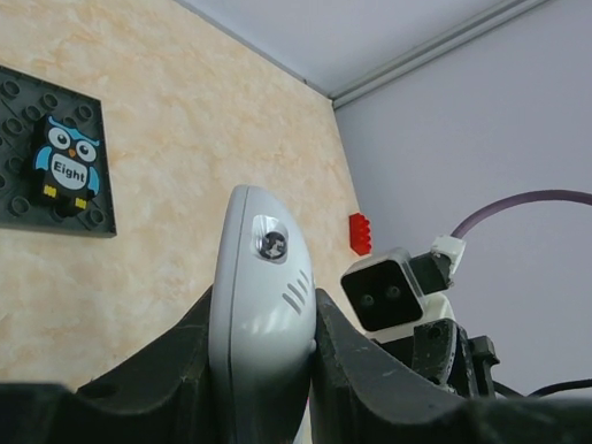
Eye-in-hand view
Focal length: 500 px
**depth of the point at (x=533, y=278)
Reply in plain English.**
78.5cm.

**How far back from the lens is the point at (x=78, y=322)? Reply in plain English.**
Close to 36.2cm.

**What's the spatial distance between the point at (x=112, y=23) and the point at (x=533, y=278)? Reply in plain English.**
68.9cm

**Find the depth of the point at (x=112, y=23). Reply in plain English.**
Approximately 50.6cm.

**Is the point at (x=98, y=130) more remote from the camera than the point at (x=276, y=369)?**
Yes

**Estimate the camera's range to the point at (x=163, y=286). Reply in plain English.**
The depth is 44.6cm.

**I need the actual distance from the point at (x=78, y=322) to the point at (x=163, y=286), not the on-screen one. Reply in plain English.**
About 9.5cm.

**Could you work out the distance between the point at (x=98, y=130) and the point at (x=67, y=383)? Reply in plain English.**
I'd say 21.4cm.

